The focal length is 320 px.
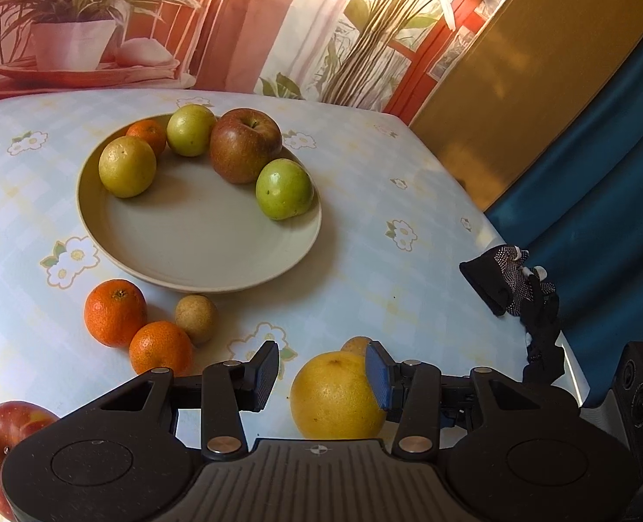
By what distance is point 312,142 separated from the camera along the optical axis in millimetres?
379

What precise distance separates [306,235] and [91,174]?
0.176 metres

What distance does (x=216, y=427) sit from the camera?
0.065 metres

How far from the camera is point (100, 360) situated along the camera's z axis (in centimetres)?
15.2

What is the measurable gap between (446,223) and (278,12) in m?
0.410

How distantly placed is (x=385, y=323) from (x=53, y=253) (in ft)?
0.861

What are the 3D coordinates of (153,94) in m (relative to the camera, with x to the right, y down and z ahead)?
(-0.202, -0.203, 0.319)

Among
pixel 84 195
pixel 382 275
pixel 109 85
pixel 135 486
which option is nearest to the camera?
pixel 135 486

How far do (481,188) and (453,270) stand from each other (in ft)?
1.850

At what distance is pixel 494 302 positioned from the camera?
33.0 cm

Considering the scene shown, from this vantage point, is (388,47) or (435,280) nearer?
(435,280)

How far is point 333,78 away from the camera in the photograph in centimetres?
55.0

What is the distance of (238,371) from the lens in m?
0.102

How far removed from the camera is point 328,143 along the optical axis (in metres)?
0.394

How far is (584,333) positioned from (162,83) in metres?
0.860

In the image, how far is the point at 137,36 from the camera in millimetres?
325

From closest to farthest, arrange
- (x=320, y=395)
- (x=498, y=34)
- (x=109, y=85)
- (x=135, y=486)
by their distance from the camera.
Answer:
1. (x=135, y=486)
2. (x=320, y=395)
3. (x=109, y=85)
4. (x=498, y=34)

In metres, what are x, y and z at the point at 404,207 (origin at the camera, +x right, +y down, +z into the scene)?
(0.098, -0.064, 0.378)

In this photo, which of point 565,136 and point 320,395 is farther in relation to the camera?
point 565,136

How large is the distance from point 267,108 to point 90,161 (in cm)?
25.8

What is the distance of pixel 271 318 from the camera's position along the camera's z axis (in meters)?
0.221

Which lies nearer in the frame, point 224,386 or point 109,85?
point 224,386

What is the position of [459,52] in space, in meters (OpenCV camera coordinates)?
(0.297, -0.455, 0.552)
